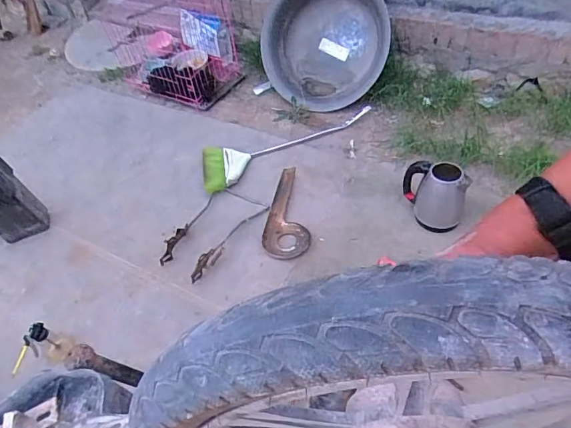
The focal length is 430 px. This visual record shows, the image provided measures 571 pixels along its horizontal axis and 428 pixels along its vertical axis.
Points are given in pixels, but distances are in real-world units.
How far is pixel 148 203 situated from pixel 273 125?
2.176ft

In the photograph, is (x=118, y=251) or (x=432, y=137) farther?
(x=432, y=137)

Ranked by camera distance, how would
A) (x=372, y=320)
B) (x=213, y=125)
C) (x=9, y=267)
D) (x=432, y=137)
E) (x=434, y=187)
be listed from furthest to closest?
(x=213, y=125) > (x=432, y=137) > (x=9, y=267) > (x=434, y=187) > (x=372, y=320)

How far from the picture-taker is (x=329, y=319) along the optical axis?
7.20 inches

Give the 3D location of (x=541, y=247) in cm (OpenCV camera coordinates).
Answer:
(19.8, 2.6, 33.3)

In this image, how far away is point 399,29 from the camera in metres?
1.798

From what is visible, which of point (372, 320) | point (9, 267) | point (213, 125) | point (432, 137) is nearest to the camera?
point (372, 320)

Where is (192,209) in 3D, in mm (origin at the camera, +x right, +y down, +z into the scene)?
(-354, -16, 1634)

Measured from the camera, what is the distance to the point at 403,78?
1841mm

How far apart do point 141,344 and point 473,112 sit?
1.475 m

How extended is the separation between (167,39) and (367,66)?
1.031 meters

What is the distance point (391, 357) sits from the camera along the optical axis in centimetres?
17.3

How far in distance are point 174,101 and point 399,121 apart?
1108 millimetres

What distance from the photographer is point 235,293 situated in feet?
4.569

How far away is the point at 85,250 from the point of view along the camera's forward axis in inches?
60.66

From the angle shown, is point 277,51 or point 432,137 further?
point 277,51

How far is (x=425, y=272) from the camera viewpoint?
189mm

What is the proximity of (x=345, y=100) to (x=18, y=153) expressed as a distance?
1.605 m

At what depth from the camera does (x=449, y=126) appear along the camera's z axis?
172.3 cm

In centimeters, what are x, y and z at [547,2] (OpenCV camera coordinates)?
(89.0, -72.0, 146.0)

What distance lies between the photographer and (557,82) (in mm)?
1597

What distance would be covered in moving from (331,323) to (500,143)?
5.287ft

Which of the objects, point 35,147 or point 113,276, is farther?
point 35,147
